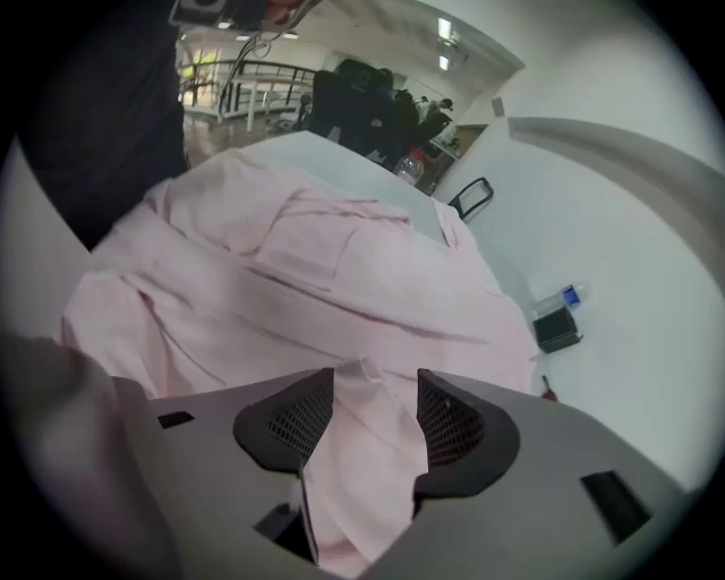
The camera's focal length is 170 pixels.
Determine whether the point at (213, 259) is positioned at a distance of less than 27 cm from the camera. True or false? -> True
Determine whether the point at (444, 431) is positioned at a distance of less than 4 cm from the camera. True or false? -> False
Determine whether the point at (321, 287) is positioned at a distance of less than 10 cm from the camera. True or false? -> False
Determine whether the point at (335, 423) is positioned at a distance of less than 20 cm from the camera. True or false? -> True
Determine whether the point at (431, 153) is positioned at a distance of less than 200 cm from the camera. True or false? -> False
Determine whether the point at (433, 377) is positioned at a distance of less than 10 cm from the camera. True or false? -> True
